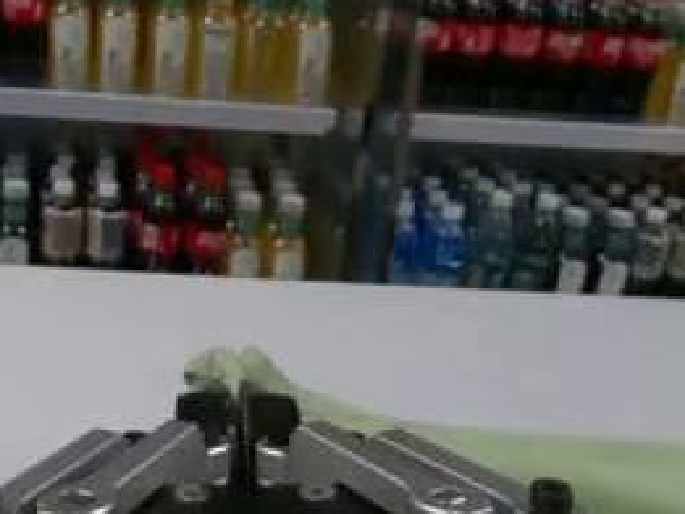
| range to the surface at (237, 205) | 1.356 meters. |
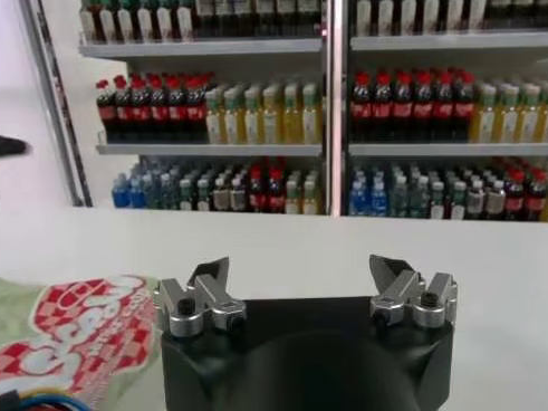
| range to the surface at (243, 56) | 1.604 meters. |
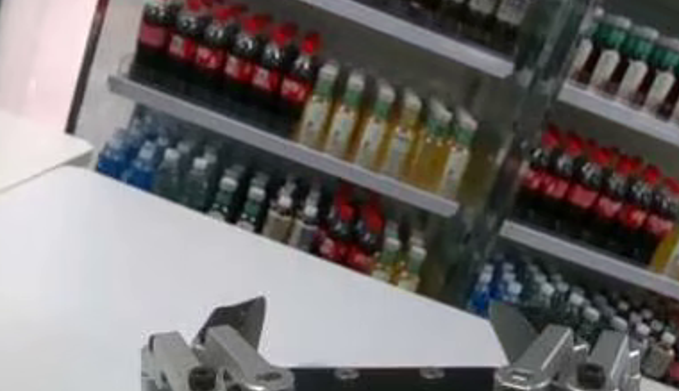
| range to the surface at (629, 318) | 1.594 meters. |
